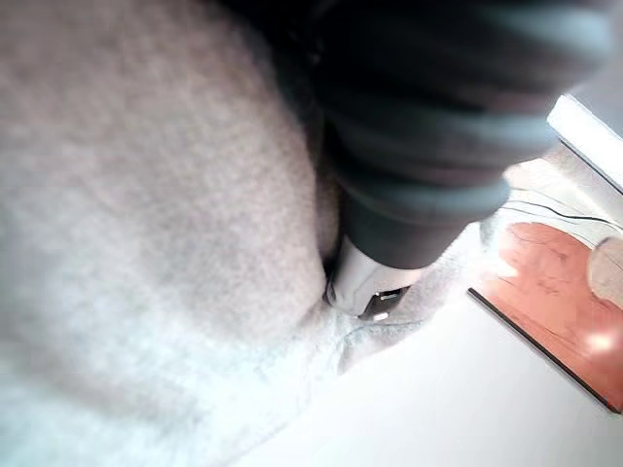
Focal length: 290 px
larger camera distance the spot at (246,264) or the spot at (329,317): The spot at (329,317)
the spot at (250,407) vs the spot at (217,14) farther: The spot at (250,407)
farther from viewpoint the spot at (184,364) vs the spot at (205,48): The spot at (184,364)
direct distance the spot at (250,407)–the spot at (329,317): 4 centimetres
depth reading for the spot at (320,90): 6 centimetres
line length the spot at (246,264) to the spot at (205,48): 4 centimetres
